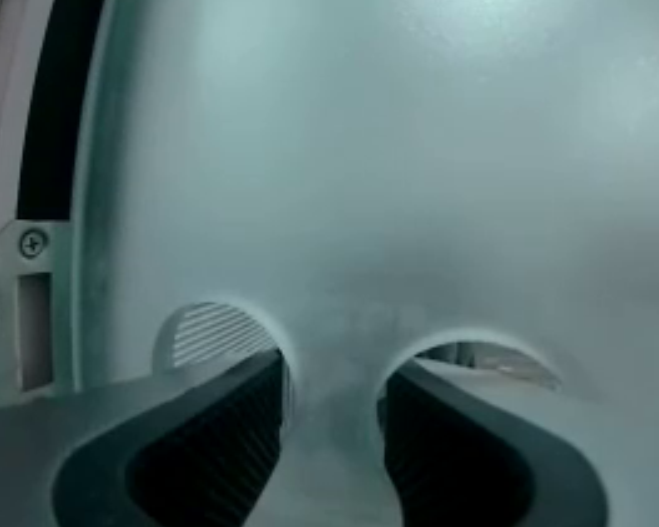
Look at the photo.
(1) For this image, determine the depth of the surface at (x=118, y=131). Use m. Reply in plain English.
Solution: The estimated depth of the surface at (x=118, y=131) from the camera is 0.12m.
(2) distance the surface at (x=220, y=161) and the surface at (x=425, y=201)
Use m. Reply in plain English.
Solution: In the real scene, the surface at (x=220, y=161) and the surface at (x=425, y=201) are separated by 0.07m, point to point.
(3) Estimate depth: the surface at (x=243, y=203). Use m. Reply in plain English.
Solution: The camera sees the surface at (x=243, y=203) at a depth of 0.12m.
